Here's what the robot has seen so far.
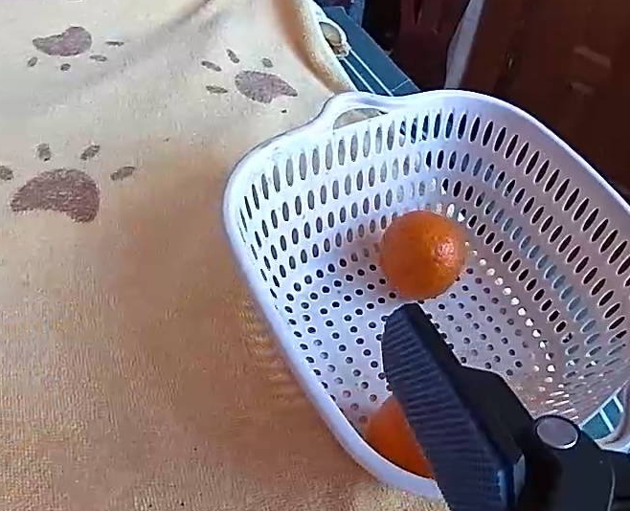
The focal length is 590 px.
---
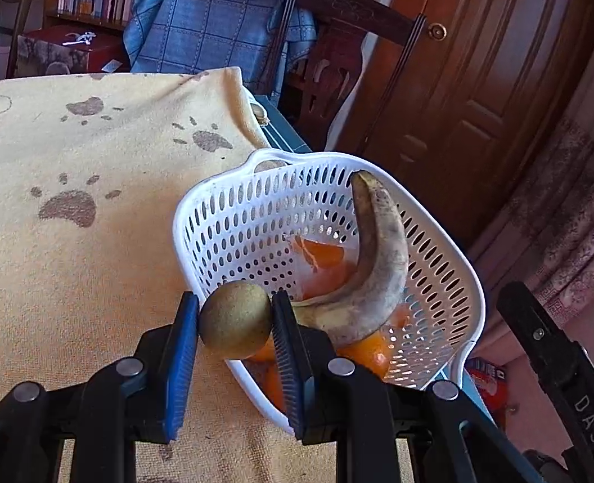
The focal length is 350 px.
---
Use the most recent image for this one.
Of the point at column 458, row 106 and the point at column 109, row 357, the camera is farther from the point at column 458, row 106.
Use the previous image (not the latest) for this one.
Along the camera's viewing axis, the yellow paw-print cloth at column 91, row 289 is 253 mm out.
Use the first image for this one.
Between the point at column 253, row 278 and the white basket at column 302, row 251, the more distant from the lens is the white basket at column 302, row 251.
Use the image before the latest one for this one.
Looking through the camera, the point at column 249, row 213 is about 242 mm away.
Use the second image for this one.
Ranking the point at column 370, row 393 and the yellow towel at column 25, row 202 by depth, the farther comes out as the yellow towel at column 25, row 202.
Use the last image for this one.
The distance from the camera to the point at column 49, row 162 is 238 mm.
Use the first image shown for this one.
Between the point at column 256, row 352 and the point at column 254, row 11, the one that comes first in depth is the point at column 256, row 352.
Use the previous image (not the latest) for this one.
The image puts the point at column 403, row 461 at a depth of 205 mm.
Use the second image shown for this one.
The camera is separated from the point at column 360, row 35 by 862 mm.
